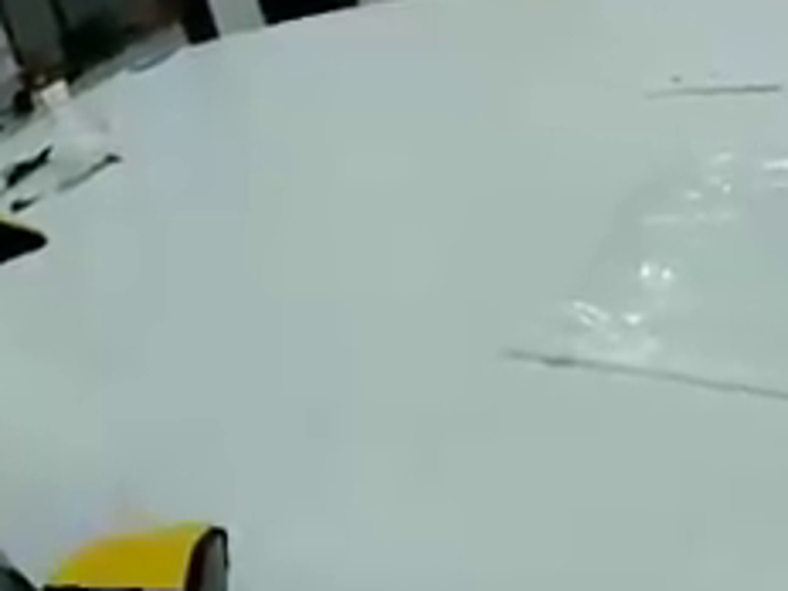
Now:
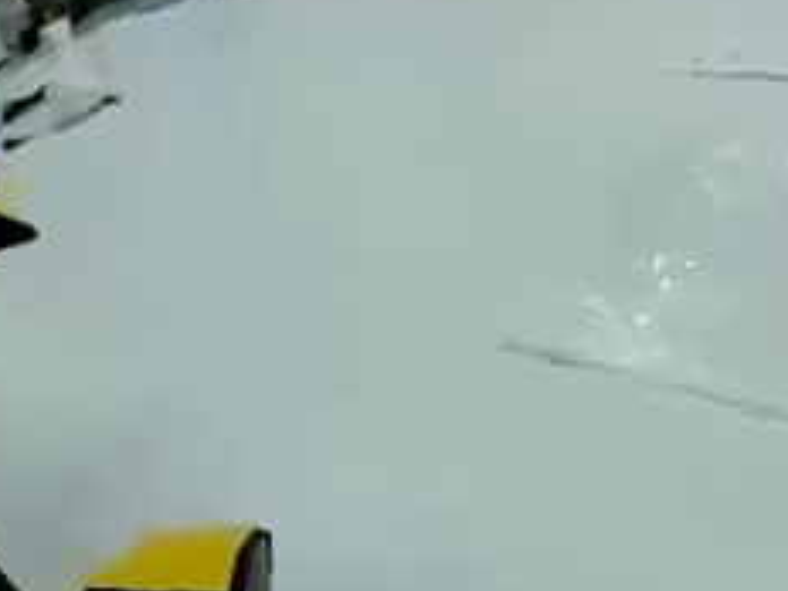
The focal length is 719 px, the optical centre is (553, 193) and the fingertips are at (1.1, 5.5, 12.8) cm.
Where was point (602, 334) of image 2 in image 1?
[595, 335]
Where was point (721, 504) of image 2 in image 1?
[720, 482]
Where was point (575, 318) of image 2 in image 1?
[567, 322]
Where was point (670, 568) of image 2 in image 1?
[677, 544]
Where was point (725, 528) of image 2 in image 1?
[725, 504]
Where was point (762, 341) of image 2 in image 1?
[749, 331]
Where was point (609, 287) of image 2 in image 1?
[599, 292]
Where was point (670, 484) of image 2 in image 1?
[670, 466]
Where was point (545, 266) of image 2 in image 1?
[535, 278]
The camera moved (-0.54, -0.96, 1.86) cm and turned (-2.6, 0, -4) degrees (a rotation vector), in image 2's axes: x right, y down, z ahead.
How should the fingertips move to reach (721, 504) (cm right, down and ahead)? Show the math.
Match in image 1: (720, 482)
Lens distortion: significant, but it mostly cancels in the depth
Without the rotation = (720, 482) rotated by (2.6, 0, 4) degrees = (698, 455)
Disparity in y = 455 - 504 = -49 px
Pixels from centre = 455 - 193 = 262 px
Depth = (focal length · move down - pixels from centre · move ahead) / disparity = (719 · (-0.96) - 262 · 1.86) / (-49) = (-690.24 - 487.32) / (-49) = -1177.56 / (-49) = 24.0 cm
Right of the camera ≈ 6.2 cm
Down from the camera ≈ 11.4 cm
From the fingertips = (right, down, depth) - fingertips = (6.2, 11.4, 24.0) - (1.1, 5.5, 12.8) = (5.1, 5.9, 11.2) cm
Between the fingers? no
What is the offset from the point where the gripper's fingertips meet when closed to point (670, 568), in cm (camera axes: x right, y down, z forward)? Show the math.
Match in image 1: (677, 544)
Lens distortion: too large to triangulate
Depth ≈ 22.2 cm
Right of the camera ≈ 4.1 cm
Down from the camera ≈ 13.0 cm
From the fingertips = (right, down, depth) - fingertips = (4.1, 13.0, 22.2) - (1.1, 5.5, 12.8) = (3.0, 7.5, 9.4) cm
Between the fingers? no
